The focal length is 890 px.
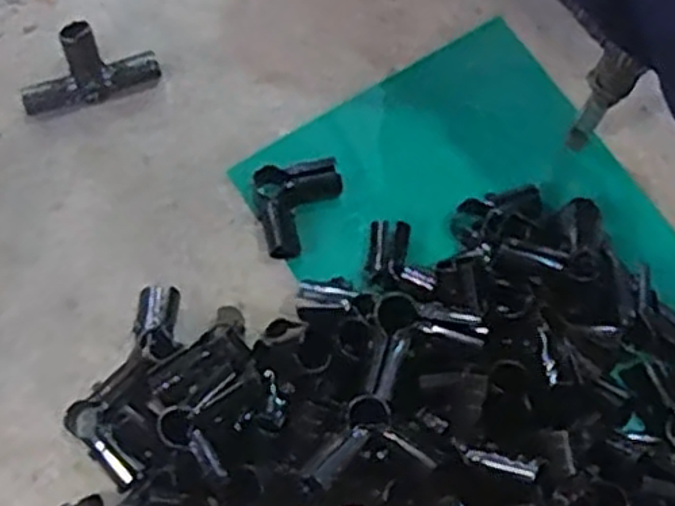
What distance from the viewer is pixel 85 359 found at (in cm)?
76.8

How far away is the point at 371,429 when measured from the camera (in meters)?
0.637

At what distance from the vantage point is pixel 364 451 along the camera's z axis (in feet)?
2.082

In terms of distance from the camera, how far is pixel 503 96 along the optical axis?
33.16 inches

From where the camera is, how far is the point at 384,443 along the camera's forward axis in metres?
0.635

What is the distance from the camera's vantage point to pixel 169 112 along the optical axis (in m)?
0.842

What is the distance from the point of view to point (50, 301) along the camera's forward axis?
2.553 feet

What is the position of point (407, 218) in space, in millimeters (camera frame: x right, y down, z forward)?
(62, -31, 804)

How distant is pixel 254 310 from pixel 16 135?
0.931 feet

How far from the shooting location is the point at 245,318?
0.782 metres

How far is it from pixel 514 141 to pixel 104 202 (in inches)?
15.14

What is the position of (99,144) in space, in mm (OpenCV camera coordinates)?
(-225, -102, 828)

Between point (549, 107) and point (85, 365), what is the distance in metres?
0.490

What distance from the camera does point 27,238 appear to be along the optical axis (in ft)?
2.596

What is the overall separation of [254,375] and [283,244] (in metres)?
0.137

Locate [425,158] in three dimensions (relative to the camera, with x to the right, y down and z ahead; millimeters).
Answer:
(80, -86, 818)
